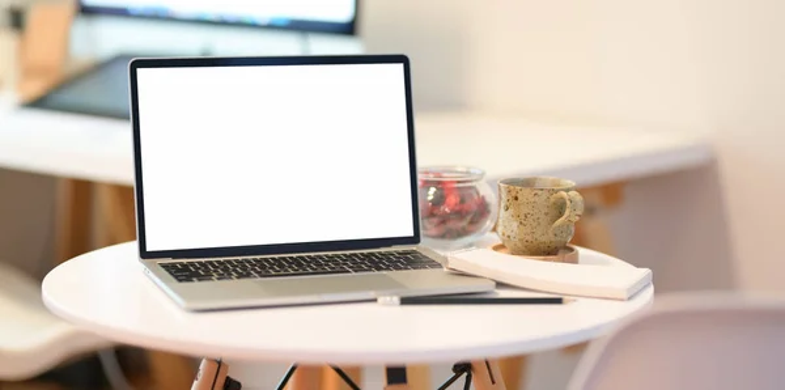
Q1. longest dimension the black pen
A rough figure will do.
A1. Roughly 0.2 m.

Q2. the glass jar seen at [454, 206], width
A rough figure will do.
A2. Roughly 0.1 m.

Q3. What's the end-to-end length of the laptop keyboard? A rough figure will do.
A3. Roughly 0.3 m.

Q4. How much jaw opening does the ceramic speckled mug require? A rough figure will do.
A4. Roughly 0.1 m.

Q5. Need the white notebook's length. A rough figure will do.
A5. Roughly 0.2 m.

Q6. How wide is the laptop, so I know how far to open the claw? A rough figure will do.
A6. Roughly 0.3 m.

